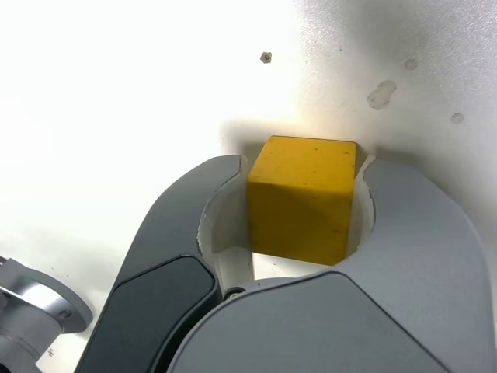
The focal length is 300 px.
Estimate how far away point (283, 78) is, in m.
0.132
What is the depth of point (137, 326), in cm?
6.1
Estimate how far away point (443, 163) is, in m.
0.131
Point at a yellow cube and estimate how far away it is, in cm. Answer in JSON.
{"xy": [303, 198], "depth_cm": 11.0}
